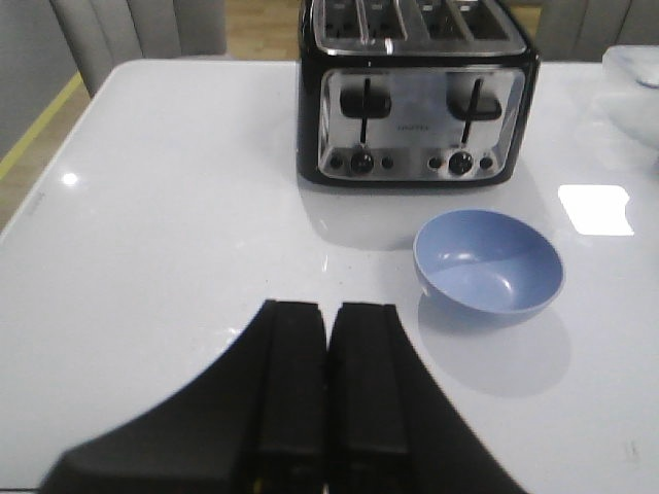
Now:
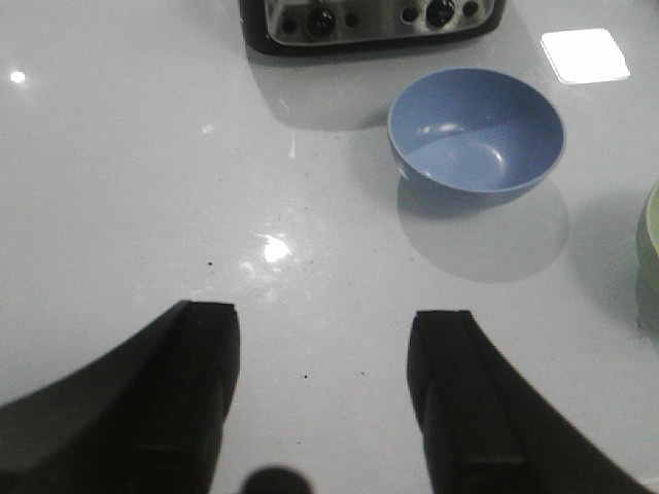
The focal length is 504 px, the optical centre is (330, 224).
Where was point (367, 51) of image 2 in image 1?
[398, 188]
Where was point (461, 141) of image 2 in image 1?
[476, 269]
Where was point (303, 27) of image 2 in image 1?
[347, 165]
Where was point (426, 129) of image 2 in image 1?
[446, 255]
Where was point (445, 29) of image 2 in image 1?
[464, 177]
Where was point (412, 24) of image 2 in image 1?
[437, 170]
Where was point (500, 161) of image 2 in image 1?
[509, 288]
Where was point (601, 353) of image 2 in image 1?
[597, 471]
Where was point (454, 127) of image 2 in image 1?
[470, 256]
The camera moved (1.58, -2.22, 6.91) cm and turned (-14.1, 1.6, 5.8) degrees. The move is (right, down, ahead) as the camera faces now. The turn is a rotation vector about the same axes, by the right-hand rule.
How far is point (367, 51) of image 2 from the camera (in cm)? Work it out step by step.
In image 1: (398, 188)
Lens distortion: small
Corrected for the turn = (398, 188) rotated by (14.1, -1.6, -5.8) degrees = (376, 53)
Parallax in x = 376 - 367 = 9 px, too small to triangulate
Estimated depth ≈ 53.1 cm
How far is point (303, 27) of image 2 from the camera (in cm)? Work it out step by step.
In image 1: (347, 165)
Lens distortion: small
Corrected for the turn = (347, 165) rotated by (14.1, -1.6, -5.8) degrees = (321, 32)
Parallax in x = 321 - 303 = 18 px
Pixels from centre = 321 - 330 = -9 px
Depth = (focal length · move right - pixels from centre · move ahead) / parallax = (504 · 1.58 - (-9) · 6.91) / 18 = (796.32 - (-62.19)) / 18 = 858.51 / 18 = 47.7 cm
